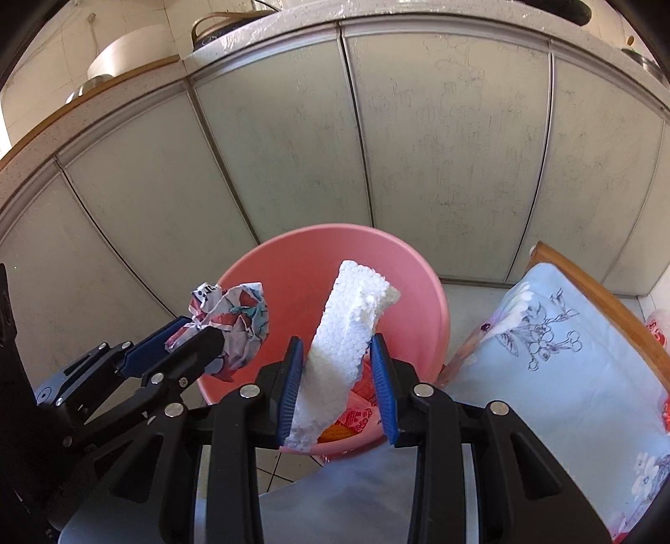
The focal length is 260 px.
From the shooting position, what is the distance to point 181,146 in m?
0.47

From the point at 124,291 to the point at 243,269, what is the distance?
333 mm

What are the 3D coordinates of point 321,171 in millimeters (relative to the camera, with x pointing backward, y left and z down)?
(-566, 33, -244)

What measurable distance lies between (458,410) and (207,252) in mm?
664

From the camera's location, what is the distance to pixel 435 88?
35.2 cm

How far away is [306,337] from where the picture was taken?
36.9cm

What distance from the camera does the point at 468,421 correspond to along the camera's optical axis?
6.6 cm

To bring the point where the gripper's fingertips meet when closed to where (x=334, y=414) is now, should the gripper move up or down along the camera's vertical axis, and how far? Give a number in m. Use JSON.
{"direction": "down", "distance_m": 0.027}

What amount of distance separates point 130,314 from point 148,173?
0.956ft

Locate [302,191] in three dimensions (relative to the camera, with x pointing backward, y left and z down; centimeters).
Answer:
(-62.3, 8.3, -21.5)

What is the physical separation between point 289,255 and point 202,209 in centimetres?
42.2

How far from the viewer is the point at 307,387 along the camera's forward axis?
0.11 meters

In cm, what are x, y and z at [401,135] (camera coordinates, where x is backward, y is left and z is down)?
(-44.9, -13.2, -28.2)

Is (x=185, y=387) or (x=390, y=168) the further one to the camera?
(x=390, y=168)

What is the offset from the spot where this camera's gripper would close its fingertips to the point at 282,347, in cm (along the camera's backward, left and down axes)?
(-21.8, 7.6, 6.2)

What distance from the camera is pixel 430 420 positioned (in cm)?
6.3

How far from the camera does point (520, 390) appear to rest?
136 millimetres

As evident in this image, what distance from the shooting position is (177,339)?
0.437 feet

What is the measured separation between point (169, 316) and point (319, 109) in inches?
21.85

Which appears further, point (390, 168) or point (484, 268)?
point (484, 268)

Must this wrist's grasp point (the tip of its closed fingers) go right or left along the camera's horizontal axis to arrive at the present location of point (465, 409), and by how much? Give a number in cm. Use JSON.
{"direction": "right", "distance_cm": 4.3}

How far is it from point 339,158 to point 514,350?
505mm

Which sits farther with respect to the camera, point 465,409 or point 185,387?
point 185,387

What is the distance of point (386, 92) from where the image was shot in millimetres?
386

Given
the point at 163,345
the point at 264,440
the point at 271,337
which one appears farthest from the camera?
the point at 271,337

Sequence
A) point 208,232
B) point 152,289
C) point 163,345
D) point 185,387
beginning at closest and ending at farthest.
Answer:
point 185,387 → point 163,345 → point 152,289 → point 208,232

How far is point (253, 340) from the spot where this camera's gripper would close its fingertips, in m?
0.07
